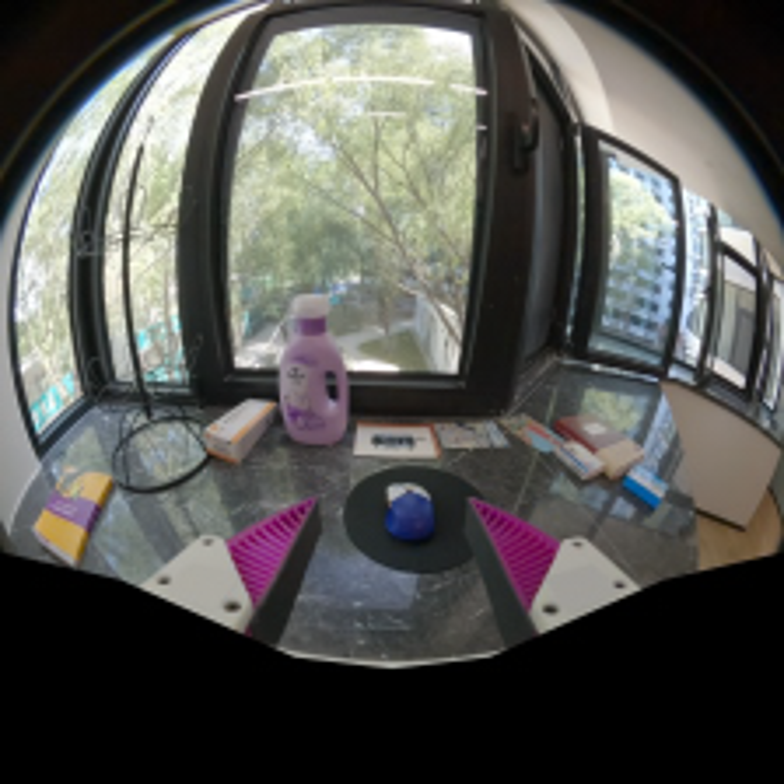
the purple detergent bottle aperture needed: 0.11 m
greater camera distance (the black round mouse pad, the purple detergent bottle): The purple detergent bottle
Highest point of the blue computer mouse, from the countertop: 0.05 m
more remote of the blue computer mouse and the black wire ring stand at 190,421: The black wire ring stand
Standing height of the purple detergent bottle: 0.26 m
